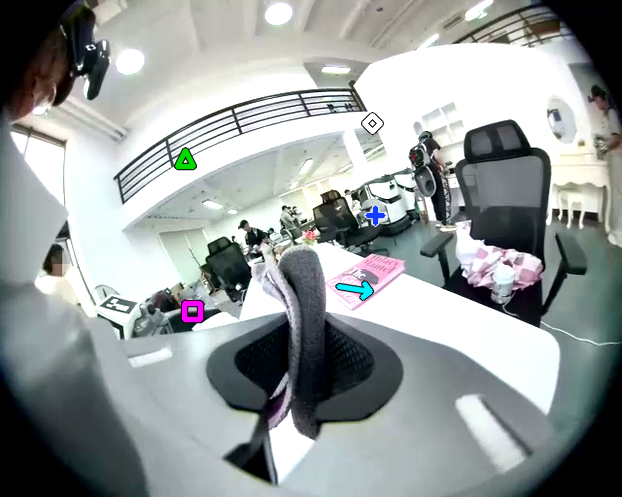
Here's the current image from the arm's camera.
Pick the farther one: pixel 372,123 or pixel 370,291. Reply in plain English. Pixel 372,123 is deeper.
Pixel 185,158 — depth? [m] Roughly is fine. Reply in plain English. About 2.2 m from the camera.
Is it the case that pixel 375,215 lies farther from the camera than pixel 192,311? yes
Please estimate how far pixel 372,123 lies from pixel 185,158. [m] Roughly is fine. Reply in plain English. It's about 4.3 m.
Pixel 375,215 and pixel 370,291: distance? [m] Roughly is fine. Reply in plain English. About 2.5 m apart.
